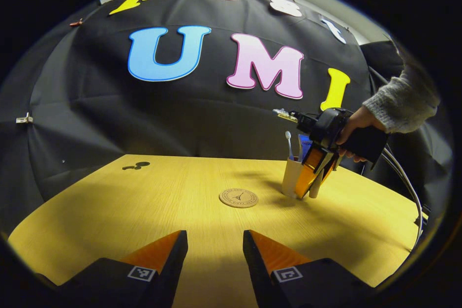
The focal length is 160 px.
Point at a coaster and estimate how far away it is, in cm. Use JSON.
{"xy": [238, 198], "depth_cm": 37.2}
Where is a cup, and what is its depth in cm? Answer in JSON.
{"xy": [291, 176], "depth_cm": 38.0}
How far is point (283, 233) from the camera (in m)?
0.242
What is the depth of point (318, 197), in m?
0.378
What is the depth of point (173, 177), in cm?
46.5
